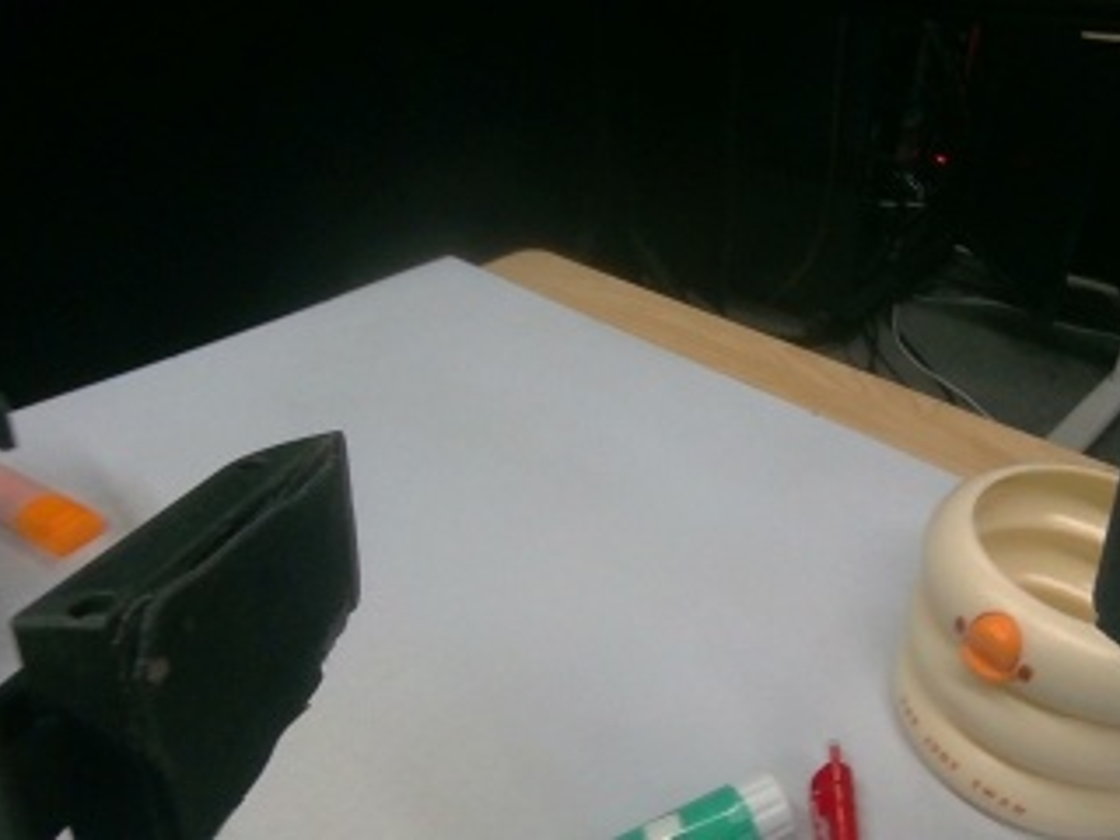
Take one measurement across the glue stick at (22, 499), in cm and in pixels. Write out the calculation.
Physical span ≈ 2.8 cm
Opposite edges: (8, 529), (33, 479)
Span in pixels = √((33 − 8)² + (529 − 479)²) = 56 px
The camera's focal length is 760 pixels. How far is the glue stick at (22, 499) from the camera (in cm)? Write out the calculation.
Depth = focal length × physical span ÷ span in pixels = 760 × 2.8 ÷ 56 = 38.0 cm
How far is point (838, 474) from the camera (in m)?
0.434
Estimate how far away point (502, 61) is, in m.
1.263
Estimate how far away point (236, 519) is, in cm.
6.9
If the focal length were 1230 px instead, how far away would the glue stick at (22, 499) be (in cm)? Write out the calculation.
Depth = focal length × physical span ÷ span in pixels = 1230 × 2.8 ÷ 56 = 61.5 cm
